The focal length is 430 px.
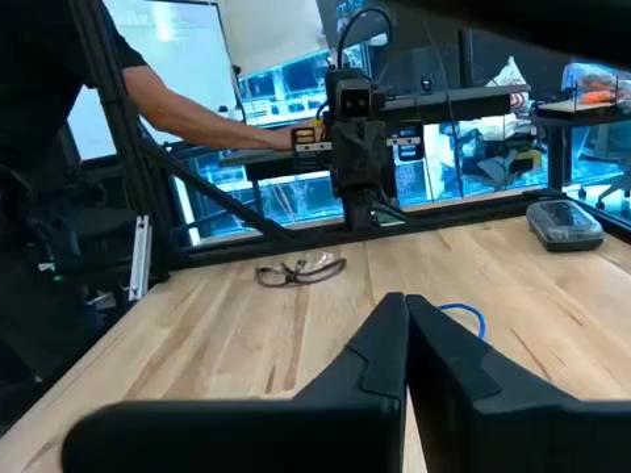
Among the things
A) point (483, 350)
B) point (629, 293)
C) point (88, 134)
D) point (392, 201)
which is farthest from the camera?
point (88, 134)

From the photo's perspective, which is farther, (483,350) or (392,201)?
(392,201)

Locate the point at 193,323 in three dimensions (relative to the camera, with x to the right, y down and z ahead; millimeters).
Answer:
(-157, 115, 578)

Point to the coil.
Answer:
(464,317)

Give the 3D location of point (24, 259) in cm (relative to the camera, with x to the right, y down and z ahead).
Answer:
(-52.4, 4.2, 83.1)

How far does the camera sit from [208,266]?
0.79 m

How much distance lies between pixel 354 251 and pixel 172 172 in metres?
0.34

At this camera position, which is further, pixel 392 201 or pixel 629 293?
pixel 392 201

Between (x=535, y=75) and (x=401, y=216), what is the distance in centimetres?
317.3

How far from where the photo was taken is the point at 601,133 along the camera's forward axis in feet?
9.64

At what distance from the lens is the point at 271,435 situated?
3.4 cm

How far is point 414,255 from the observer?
0.65 meters

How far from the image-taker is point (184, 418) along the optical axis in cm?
3.5

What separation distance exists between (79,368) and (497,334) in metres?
0.47

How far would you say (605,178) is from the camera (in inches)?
126.38

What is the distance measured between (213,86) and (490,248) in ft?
10.00

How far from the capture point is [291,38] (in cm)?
336.4

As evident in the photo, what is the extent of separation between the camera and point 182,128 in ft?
2.52
